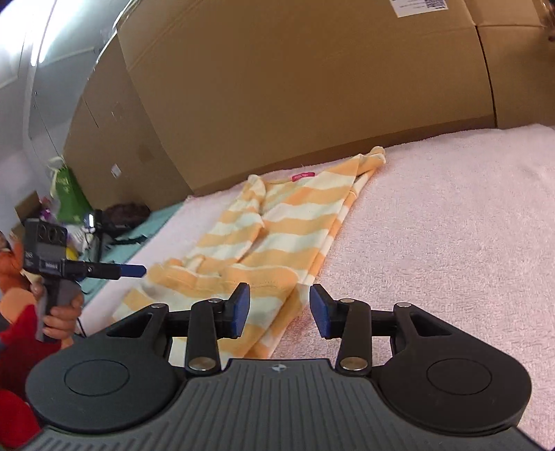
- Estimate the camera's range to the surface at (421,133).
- Roughly 14.0 inches
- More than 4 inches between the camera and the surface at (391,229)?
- Yes
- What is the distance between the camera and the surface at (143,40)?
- Roughly 16.4 inches
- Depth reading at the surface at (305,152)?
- Roughly 18.3 inches
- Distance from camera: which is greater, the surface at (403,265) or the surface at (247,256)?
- The surface at (247,256)
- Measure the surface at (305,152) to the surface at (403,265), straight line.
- Roughly 13.1 inches
